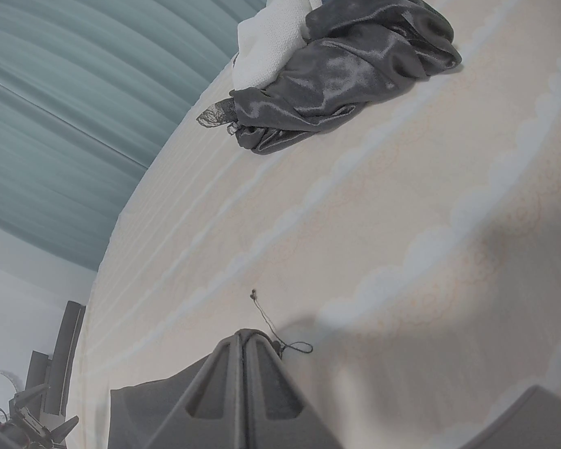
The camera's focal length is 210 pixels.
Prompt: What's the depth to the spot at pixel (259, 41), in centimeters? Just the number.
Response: 18.2

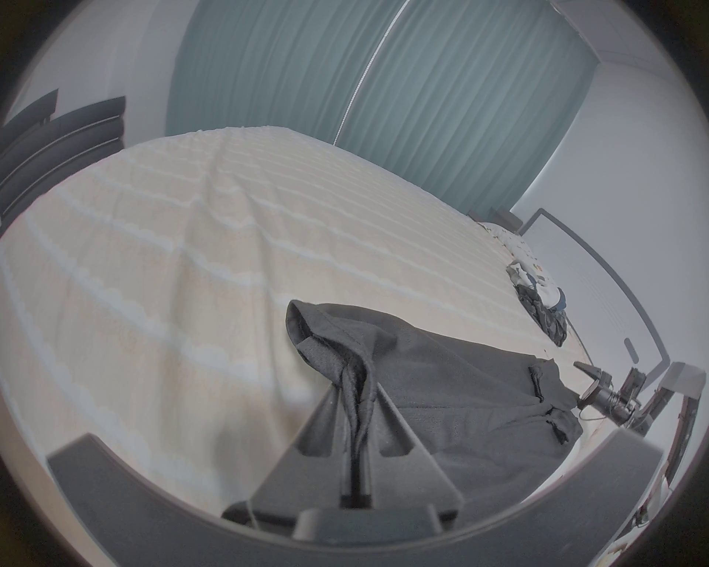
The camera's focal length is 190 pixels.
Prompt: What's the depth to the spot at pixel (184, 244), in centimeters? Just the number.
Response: 14.6

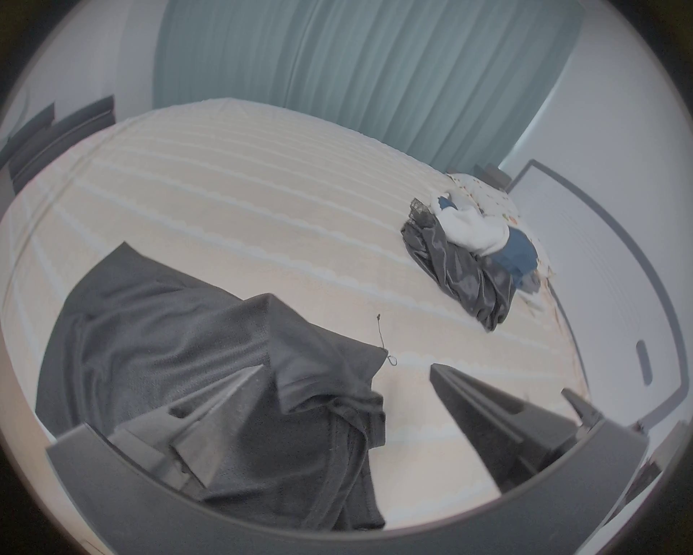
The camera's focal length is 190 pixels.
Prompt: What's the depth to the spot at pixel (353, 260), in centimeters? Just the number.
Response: 24.8

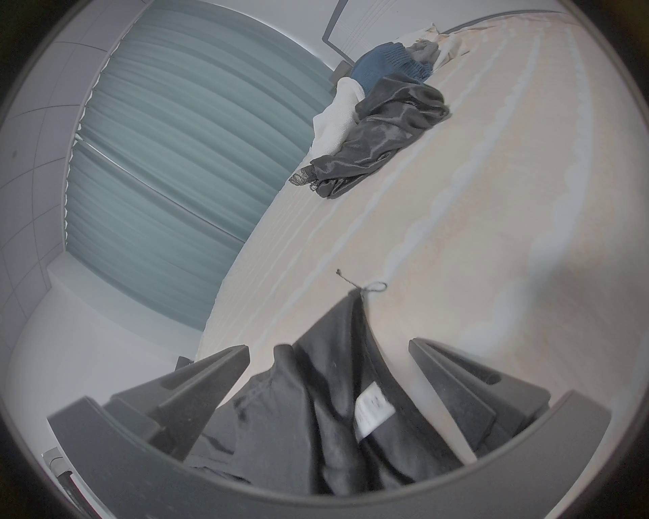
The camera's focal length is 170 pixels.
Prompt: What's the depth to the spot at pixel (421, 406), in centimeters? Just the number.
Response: 6.3

